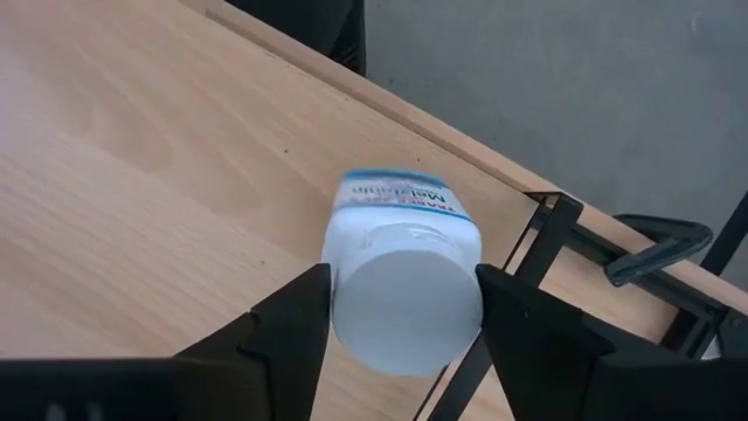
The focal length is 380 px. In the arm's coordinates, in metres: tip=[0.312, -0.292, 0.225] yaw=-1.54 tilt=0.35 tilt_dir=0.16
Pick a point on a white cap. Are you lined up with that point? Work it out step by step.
White cap: at (406, 296)
Where the gripper would land: (406, 277)
Gap right in the picture ~ -0.001 m
Gap up in the picture ~ -0.002 m
Picture right, in the arm's axes = (cos(yaw), sin(yaw)) = (cos(-1.54), sin(-1.54)) = (0.031, -1.000)
Picture up, in the arm's axes = (-sin(yaw), cos(yaw)) = (1.000, 0.031)
Move = gap right * picture right + gap up * picture up = -0.001 * (0.031, -1.000) + (-0.002) * (1.000, 0.031) = (-0.002, 0.001) m
Goal = tip + move = (0.312, -0.292) + (-0.002, 0.001) = (0.310, -0.291) m
Distance to move = sqrt((-0.002)**2 + 0.001**2) = 0.002 m
Lined up (within 0.02 m)? 0.002 < 0.02, so yes
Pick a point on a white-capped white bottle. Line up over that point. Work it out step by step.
White-capped white bottle: at (401, 252)
Where the gripper would land: (406, 277)
Gap right in the picture ~ -0.003 m
Gap up in the picture ~ 0.009 m
Picture right, in the arm's axes = (cos(yaw), sin(yaw)) = (cos(-1.54), sin(-1.54)) = (0.031, -1.000)
Picture up, in the arm's axes = (-sin(yaw), cos(yaw)) = (1.000, 0.031)
Move = gap right * picture right + gap up * picture up = -0.003 * (0.031, -1.000) + 0.009 * (1.000, 0.031) = (0.009, 0.003) m
Goal = tip + move = (0.312, -0.292) + (0.009, 0.003) = (0.321, -0.289) m
Distance to move = sqrt(0.009**2 + 0.003**2) = 0.009 m
Lined up already (within 0.02 m)? 0.009 < 0.02, so yes
